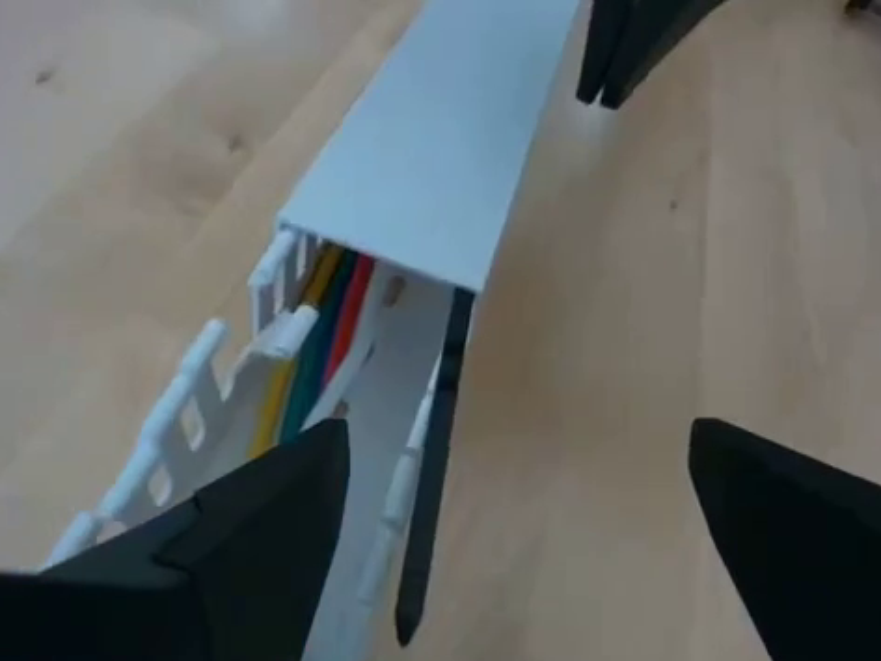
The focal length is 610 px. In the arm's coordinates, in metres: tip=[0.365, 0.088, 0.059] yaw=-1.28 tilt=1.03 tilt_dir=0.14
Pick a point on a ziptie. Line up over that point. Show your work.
Ziptie: pixel (431, 464)
Where the gripper would land: (463, 548)
Offset right in the image ≈ -0.017 m
Offset up in the image ≈ 0.000 m
Image right, in the arm's axes = (cos(yaw), sin(yaw)) = (cos(-1.28), sin(-1.28)) = (0.287, -0.958)
Image up, in the arm's axes = (-sin(yaw), cos(yaw)) = (0.958, 0.287)
Move = offset right × image right + offset up × image up = -0.017 × (0.287, -0.958) + 0.000 × (0.958, 0.287) = (-0.005, 0.016) m
Target = tip + move = (0.365, 0.088) + (-0.005, 0.016) = (0.360, 0.104) m
Distance to move = √((-0.005)² + 0.016²) = 0.017 m
Already lined up (within 0.02 m)? 0.017 < 0.02, so yes
